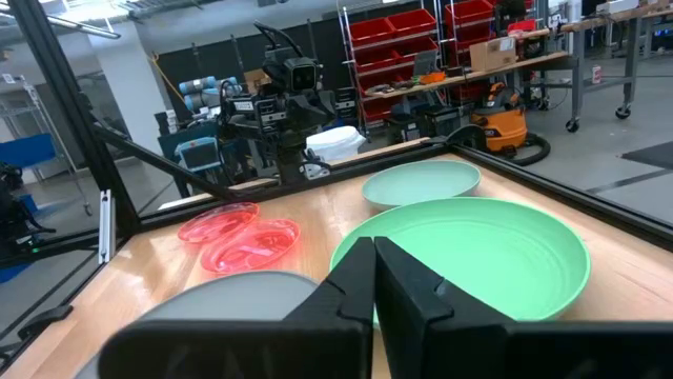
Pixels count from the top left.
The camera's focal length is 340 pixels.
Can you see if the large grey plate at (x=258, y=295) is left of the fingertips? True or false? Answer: True
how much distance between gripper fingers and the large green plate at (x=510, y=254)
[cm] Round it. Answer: 31
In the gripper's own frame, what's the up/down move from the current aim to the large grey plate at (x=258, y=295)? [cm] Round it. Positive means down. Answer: 20
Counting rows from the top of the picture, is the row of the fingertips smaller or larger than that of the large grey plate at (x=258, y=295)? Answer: Smaller
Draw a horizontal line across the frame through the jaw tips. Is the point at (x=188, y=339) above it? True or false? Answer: False
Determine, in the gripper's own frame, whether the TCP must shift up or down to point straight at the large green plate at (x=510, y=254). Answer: down
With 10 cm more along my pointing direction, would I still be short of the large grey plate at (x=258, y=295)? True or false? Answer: True
